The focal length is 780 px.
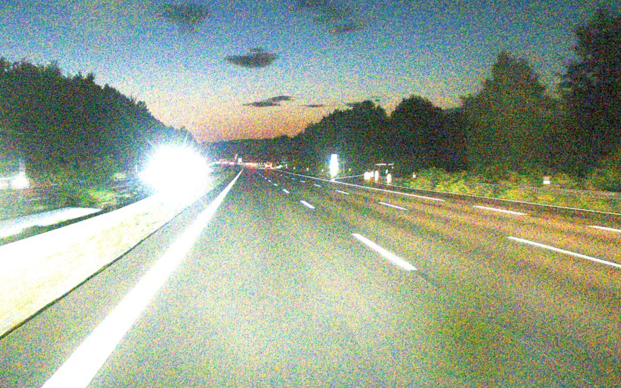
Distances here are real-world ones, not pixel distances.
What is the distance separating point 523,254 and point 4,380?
11.4m

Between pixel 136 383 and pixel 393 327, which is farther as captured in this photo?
pixel 393 327

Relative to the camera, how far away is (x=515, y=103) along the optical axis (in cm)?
5862

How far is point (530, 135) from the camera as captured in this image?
2312 inches

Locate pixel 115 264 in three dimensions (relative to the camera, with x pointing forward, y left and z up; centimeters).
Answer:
(1306, 329, -115)

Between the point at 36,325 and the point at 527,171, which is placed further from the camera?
the point at 527,171

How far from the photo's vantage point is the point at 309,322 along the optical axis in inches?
312

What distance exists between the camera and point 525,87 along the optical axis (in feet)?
193

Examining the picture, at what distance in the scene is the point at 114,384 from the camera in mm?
5600

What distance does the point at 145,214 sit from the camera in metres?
22.9

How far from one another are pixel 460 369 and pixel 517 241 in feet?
40.0

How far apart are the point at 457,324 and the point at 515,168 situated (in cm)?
4881

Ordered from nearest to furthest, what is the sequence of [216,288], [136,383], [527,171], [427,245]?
[136,383] < [216,288] < [427,245] < [527,171]

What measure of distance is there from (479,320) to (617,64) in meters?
39.4

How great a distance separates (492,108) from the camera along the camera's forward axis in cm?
5833

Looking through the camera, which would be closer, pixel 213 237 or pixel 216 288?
pixel 216 288

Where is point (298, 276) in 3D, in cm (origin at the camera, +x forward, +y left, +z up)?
(1131, 18, -114)

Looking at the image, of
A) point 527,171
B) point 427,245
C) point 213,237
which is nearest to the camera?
point 427,245

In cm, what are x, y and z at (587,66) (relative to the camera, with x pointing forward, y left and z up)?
(4486, -1564, 690)

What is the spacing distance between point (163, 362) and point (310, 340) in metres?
1.48

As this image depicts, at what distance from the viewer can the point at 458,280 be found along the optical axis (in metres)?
11.4

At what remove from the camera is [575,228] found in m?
22.4

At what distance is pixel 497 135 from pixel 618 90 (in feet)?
54.5
